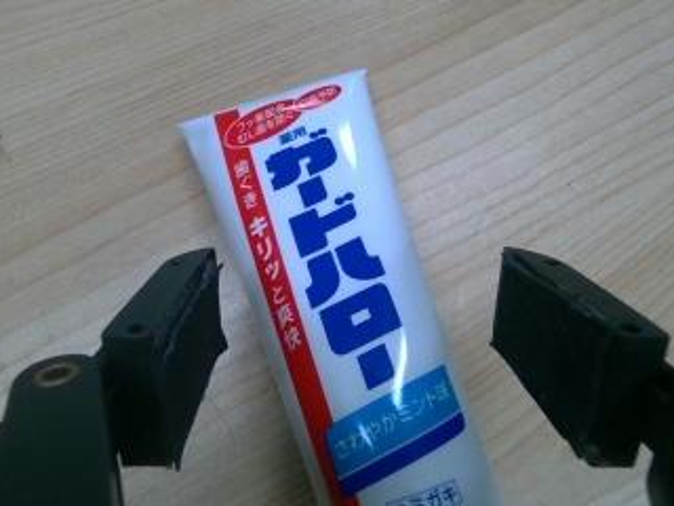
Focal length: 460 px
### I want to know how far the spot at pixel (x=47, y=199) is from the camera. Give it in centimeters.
~14.1 cm

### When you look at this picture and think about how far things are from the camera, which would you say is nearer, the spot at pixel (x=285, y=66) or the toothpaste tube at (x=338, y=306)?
the toothpaste tube at (x=338, y=306)

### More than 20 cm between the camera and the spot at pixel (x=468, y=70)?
no

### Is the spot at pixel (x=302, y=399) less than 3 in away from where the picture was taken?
no

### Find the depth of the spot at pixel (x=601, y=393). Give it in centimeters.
~7.2 cm

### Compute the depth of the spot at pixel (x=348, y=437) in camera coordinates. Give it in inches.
~3.8 in

